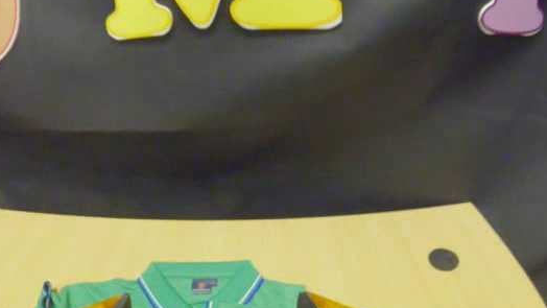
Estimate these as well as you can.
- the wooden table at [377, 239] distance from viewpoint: 51.3 centimeters
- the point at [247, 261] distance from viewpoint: 46.0 centimeters
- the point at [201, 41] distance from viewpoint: 43.5 centimeters
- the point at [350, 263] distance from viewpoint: 46.7 centimeters
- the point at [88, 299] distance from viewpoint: 36.2 centimeters
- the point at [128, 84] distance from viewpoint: 46.2 centimeters
